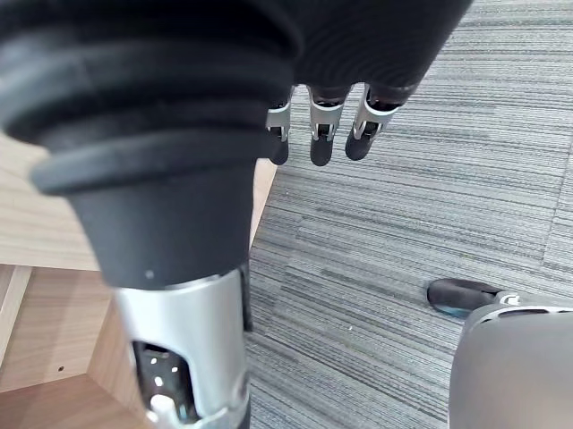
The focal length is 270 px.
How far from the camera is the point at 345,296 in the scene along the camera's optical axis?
57.9 cm

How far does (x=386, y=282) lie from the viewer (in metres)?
0.549

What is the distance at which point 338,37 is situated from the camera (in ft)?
0.202

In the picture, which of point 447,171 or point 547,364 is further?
point 447,171

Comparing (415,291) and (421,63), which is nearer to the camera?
(421,63)

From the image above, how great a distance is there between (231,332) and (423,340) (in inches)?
21.60

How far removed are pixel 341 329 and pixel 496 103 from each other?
1.811ft

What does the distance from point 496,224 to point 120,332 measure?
888 mm

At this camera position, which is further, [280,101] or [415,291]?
[415,291]

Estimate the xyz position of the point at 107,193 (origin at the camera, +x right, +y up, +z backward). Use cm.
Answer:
(-3.3, 0.6, -5.2)

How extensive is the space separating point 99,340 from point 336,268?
0.655 m

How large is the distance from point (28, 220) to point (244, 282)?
33.0cm

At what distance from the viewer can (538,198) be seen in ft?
1.530

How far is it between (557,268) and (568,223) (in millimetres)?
79

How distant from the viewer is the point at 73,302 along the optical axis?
64.1 centimetres

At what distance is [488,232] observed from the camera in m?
0.490

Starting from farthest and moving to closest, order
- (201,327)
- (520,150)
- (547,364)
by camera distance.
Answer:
(520,150), (547,364), (201,327)

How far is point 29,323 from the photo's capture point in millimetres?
567

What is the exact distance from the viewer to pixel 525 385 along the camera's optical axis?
14.9 centimetres

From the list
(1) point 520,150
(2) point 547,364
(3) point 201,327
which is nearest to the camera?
(3) point 201,327

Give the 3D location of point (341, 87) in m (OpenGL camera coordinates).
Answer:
(0.020, 0.045, -0.086)

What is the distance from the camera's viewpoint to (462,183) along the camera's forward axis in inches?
20.60

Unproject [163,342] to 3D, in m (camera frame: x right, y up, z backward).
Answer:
(-0.027, -0.027, -0.061)
